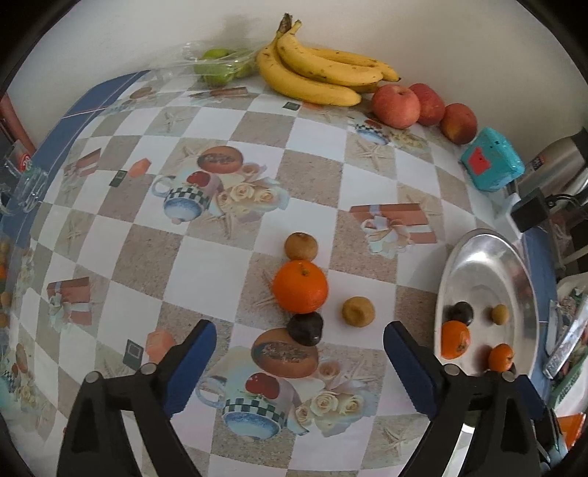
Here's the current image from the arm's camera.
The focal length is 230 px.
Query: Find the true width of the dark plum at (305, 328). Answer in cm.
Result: 2.7
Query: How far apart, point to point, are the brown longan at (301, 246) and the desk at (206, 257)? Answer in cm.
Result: 8.2
